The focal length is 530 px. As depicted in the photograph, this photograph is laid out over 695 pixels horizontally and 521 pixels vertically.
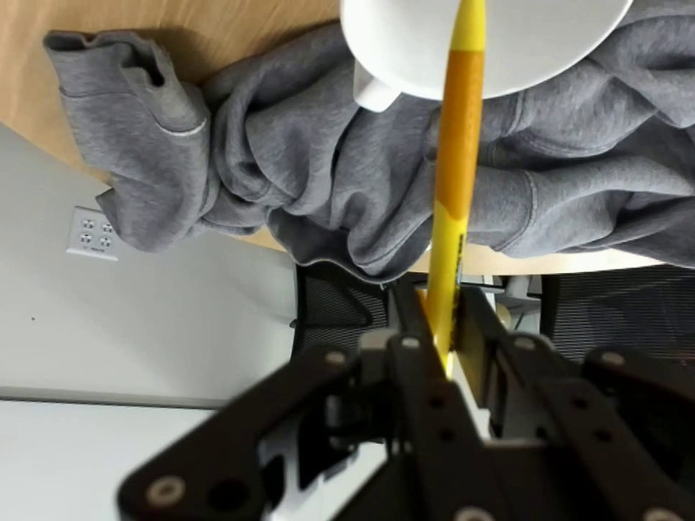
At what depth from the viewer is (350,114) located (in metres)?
0.292

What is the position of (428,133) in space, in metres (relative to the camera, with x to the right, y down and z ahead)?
(0.046, -0.072, 0.303)

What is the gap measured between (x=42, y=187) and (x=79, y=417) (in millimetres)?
586

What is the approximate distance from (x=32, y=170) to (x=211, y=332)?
621mm

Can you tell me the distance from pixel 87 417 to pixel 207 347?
0.343m

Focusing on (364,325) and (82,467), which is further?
(364,325)

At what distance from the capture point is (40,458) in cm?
117.0

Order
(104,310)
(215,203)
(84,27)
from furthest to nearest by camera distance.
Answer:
(104,310), (215,203), (84,27)

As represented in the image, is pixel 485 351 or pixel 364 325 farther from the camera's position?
pixel 364 325

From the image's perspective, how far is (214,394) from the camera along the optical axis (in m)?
1.445

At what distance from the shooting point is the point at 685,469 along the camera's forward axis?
108 millimetres

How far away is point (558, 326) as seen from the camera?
1.236 meters

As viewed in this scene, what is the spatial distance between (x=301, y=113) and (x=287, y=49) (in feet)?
0.125

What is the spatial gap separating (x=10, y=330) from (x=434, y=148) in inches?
48.87

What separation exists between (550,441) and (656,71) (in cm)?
22.8

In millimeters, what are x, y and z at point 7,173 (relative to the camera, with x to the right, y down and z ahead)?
(-838, -215, 1297)

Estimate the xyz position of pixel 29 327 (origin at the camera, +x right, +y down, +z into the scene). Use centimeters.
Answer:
(-74.6, 15.7, 123.3)

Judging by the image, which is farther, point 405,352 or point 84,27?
point 84,27

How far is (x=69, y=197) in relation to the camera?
1.375 meters

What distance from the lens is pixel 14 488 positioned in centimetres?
112.5

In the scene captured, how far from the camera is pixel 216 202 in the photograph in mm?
433

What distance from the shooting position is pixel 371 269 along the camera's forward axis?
39.1 centimetres

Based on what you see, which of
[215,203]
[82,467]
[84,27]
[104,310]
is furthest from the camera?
[104,310]
